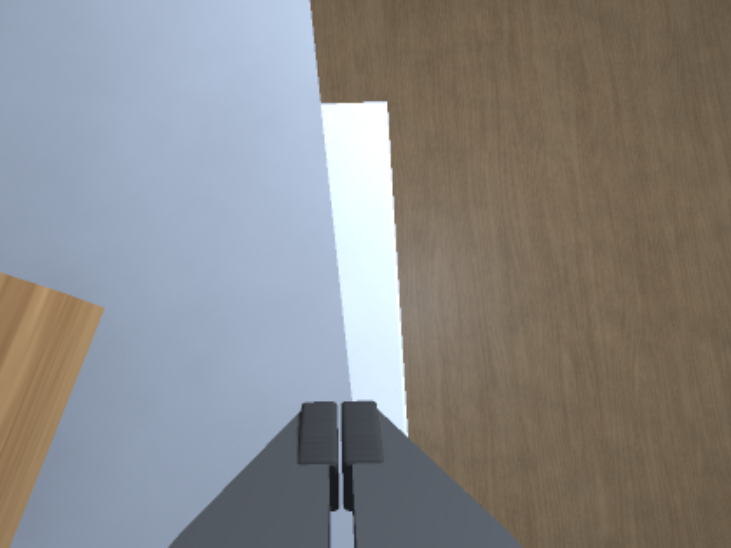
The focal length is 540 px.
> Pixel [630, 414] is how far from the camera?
Depth: 1.156 metres.
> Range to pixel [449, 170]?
Looks like 1.245 metres.
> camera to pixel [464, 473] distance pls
Somewhere near 1.106 metres.
